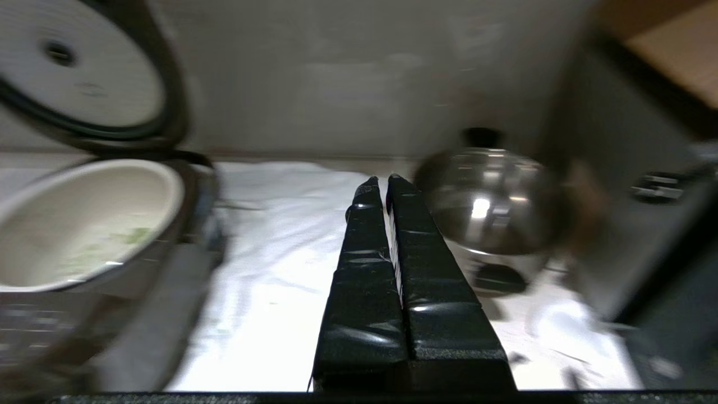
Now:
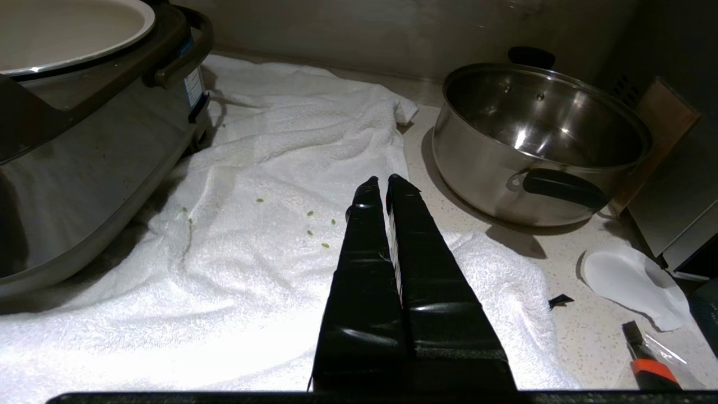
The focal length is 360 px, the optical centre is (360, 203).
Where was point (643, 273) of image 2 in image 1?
[582, 324]
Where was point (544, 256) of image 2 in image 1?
[503, 318]
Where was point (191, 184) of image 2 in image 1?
[217, 298]
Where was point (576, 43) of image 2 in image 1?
[518, 119]
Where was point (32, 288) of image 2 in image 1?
out of view
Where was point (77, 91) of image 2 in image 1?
[141, 276]
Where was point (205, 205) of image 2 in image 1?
[231, 315]
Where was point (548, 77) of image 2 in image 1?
[496, 158]
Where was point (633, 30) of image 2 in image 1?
[560, 109]
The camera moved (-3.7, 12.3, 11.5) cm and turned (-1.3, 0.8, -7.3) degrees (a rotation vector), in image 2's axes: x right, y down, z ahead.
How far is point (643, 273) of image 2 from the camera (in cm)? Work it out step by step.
Match in image 1: (582, 324)
Lens distortion: small
Corrected for the turn = (582, 324) rotated by (1.3, -0.8, 7.3) degrees = (557, 340)
Shift in x = 557 − 643 = -86 px
Pixels from centre = 557 − 360 = 197 px
Depth = (focal length × move right − pixels from centre × move ahead) ÷ shift = (360 × (-3.7) − 197 × 11.5) ÷ (-86) = (-1332 − 2265.5) ÷ (-86) = -3597.5 ÷ (-86) = 41.8 cm
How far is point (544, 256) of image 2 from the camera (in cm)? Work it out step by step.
Match in image 1: (503, 318)
Lens distortion: small
Corrected for the turn = (503, 318) rotated by (1.3, -0.8, 7.3) degrees = (481, 325)
Shift in y = 325 − 256 = 69 px
Pixels from centre = 325 − 203 = 122 px
Depth = (focal length × move down − pixels from centre × move ahead) ÷ shift = (360 × 12.3 − 122 × 11.5) ÷ 69 = (4428 − 1403) ÷ 69 = 3025 ÷ 69 = 43.8 cm
